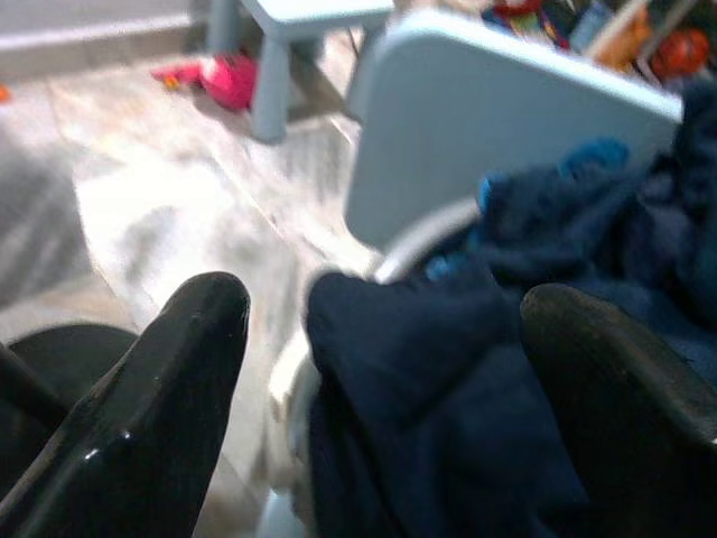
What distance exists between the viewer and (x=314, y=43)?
3.947 ft

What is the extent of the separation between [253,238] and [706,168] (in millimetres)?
775

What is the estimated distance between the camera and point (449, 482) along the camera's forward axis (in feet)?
0.468

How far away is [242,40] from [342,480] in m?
1.124

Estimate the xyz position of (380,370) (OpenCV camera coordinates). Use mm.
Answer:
(6, 32, 143)

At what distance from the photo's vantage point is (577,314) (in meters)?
0.083

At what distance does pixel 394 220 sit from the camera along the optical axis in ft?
1.164

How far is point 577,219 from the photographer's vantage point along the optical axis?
0.711ft

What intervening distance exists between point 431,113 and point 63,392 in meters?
0.703

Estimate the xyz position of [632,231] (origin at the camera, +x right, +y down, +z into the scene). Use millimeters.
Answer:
(123, -18, 203)

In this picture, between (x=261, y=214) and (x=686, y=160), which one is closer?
(x=686, y=160)

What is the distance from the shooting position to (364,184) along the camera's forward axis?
338 millimetres

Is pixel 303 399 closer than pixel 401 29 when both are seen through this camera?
Yes

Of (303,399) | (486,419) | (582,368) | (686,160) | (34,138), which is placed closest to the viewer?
(582,368)

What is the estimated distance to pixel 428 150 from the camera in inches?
12.18

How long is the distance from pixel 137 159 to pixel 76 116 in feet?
0.512

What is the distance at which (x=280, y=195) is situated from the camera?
961mm

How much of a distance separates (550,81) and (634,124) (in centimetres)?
5.9

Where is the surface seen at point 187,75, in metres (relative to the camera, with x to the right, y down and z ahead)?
(-0.394, -0.444, 1.024)

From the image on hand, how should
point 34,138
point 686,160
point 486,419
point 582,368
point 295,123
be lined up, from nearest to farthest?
point 582,368, point 486,419, point 686,160, point 34,138, point 295,123

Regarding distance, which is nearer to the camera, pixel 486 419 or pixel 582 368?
pixel 582 368

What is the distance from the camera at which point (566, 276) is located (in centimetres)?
19.5

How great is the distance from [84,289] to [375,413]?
2.630 ft
